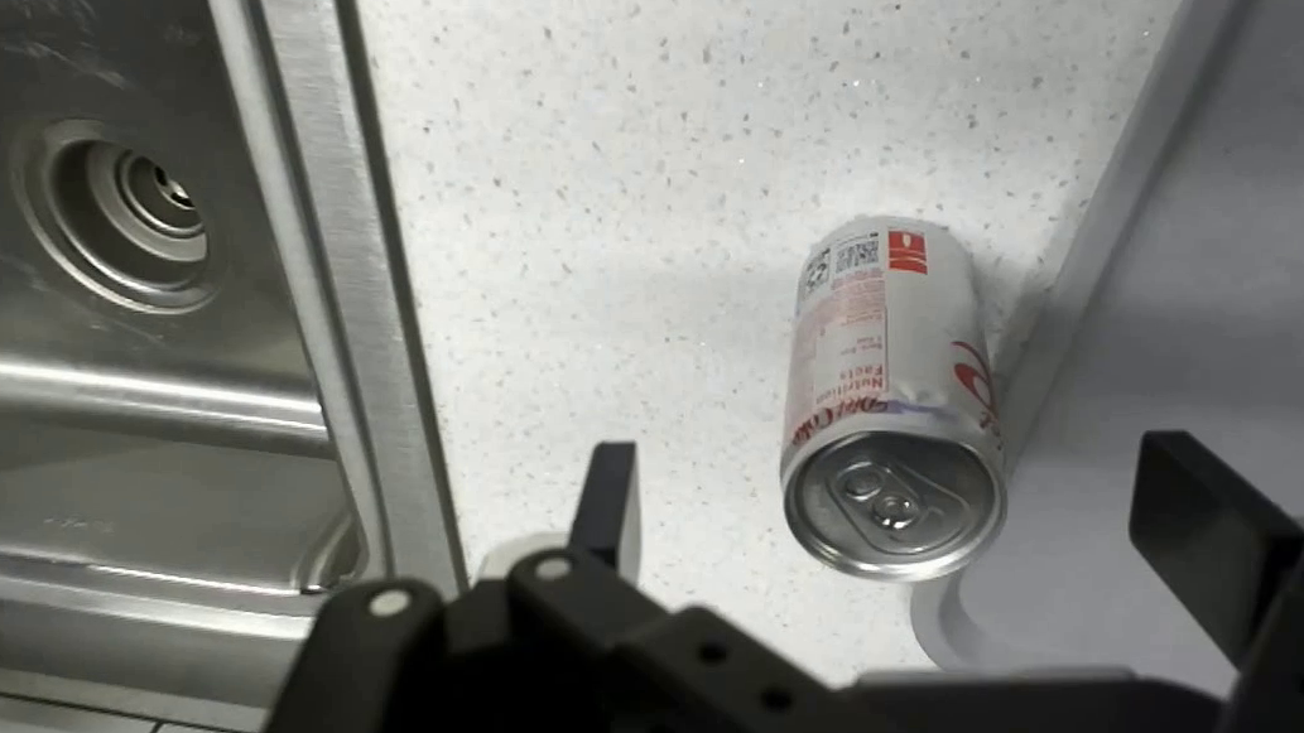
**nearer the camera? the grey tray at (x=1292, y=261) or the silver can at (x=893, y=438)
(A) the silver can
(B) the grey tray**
(A) the silver can

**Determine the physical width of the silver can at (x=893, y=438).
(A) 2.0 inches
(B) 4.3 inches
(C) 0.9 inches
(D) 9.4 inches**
(A) 2.0 inches

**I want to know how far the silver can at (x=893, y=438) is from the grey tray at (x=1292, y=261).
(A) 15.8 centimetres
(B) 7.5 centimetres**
(A) 15.8 centimetres

